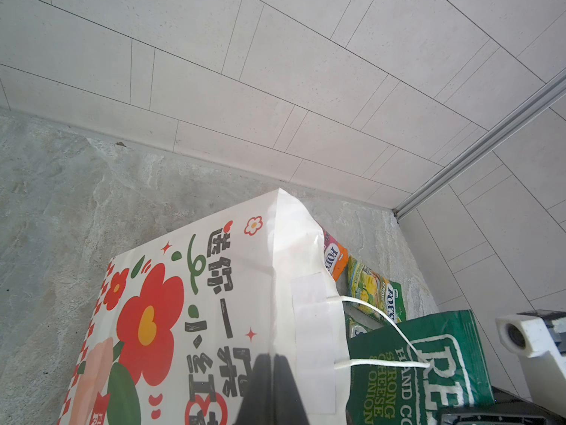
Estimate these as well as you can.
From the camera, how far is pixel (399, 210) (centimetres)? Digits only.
97.2

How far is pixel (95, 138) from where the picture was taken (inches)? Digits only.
19.7

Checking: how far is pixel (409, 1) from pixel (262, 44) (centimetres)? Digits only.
26.9

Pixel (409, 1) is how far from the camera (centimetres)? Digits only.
47.4

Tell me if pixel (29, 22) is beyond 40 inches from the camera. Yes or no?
No.

